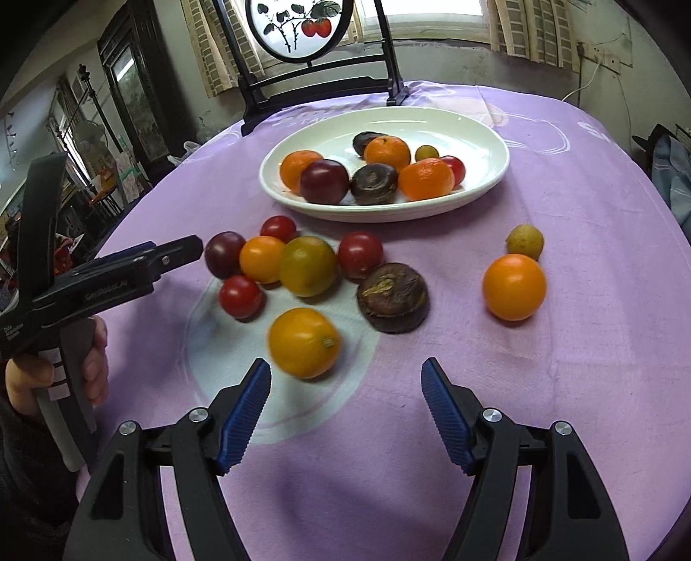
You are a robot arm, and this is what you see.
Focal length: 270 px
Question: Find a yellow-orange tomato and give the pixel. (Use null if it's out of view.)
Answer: (303, 342)

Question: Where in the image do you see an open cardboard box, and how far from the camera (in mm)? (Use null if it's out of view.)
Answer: null

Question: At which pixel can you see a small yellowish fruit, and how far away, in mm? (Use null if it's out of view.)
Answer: (524, 241), 143 mm

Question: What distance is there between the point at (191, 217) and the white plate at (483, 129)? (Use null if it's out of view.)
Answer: around 375 mm

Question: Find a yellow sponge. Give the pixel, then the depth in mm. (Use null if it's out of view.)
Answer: null

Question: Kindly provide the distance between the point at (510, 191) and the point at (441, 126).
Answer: around 141 mm

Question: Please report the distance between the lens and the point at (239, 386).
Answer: around 91 mm

